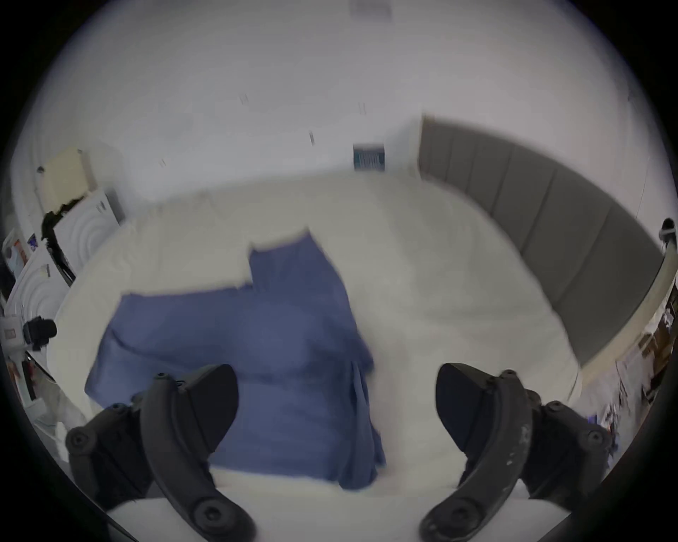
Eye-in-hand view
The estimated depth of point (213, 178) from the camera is 95.0 centimetres.
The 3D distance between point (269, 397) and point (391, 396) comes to 18.0 centimetres.
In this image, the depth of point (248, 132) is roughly 82.6 centimetres.
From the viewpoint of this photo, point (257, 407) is 23.7 centimetres away.
